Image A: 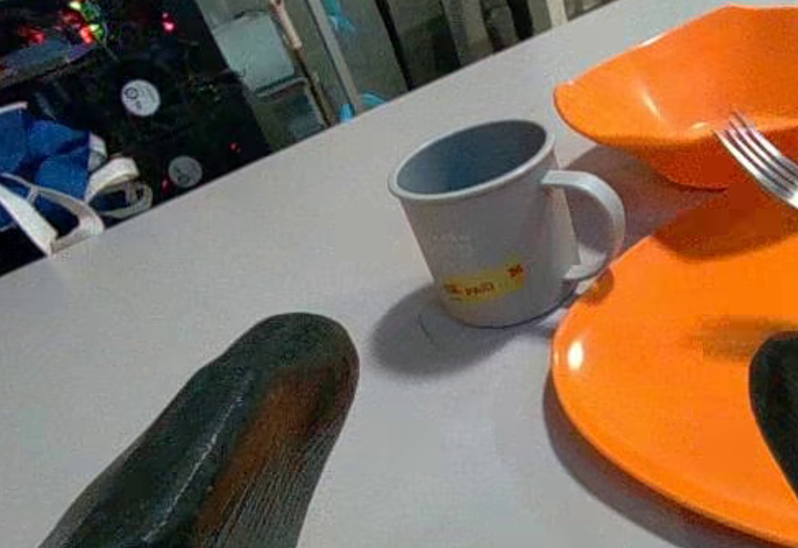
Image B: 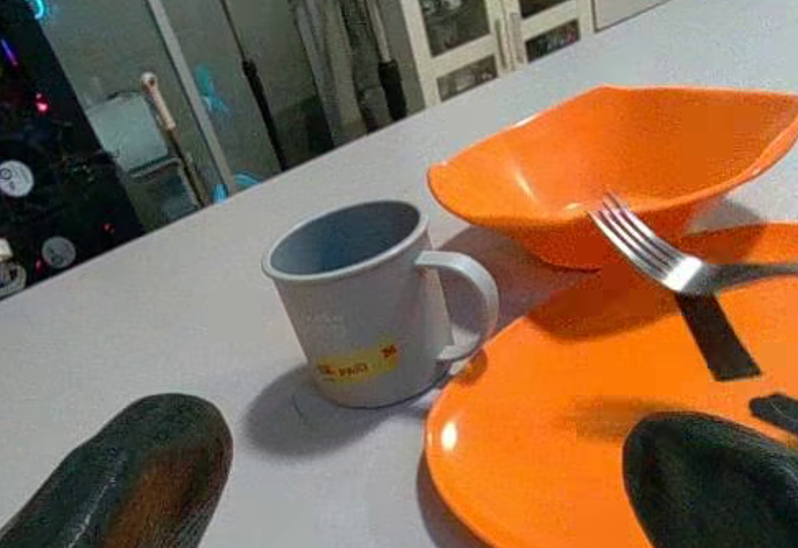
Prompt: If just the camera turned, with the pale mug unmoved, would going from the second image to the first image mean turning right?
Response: no

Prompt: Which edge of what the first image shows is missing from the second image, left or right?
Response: left

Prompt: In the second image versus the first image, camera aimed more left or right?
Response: right

